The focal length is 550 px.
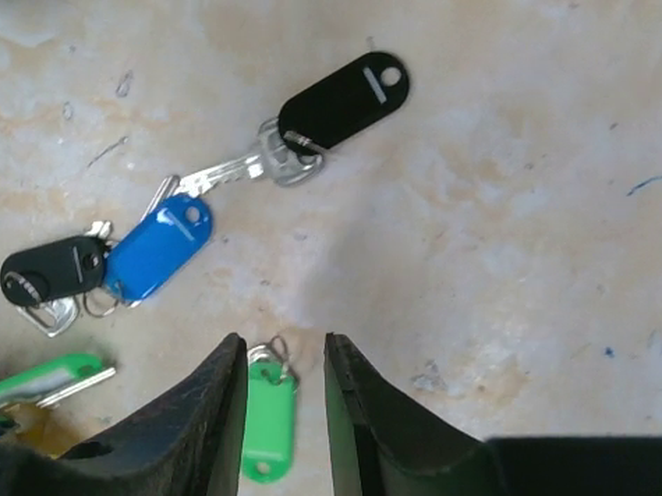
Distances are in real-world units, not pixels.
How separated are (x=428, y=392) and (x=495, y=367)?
0.083ft

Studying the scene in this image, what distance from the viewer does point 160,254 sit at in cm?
19.9

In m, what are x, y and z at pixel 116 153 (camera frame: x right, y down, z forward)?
(-0.081, -0.035, 0.203)

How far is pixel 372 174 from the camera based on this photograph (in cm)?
19.4

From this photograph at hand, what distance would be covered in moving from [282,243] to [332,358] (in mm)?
79

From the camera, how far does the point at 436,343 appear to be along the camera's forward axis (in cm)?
19.7

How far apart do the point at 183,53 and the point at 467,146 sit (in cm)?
10.6

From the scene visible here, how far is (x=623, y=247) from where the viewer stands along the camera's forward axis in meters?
0.187

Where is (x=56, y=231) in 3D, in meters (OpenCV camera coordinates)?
(-0.108, -0.006, 0.208)

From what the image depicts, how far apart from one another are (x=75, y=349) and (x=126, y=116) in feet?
0.307

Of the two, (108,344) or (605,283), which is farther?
(108,344)

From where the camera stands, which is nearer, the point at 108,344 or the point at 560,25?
the point at 560,25

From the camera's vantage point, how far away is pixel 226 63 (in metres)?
0.196

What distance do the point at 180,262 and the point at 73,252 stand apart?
0.137ft

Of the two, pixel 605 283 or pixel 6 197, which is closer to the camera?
pixel 605 283

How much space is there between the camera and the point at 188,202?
198 millimetres

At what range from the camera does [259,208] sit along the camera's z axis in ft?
0.653

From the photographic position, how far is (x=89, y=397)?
0.213 metres

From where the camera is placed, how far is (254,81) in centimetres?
19.5

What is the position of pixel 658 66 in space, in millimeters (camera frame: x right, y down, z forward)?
(105, -58, 182)

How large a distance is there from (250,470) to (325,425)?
0.032 metres
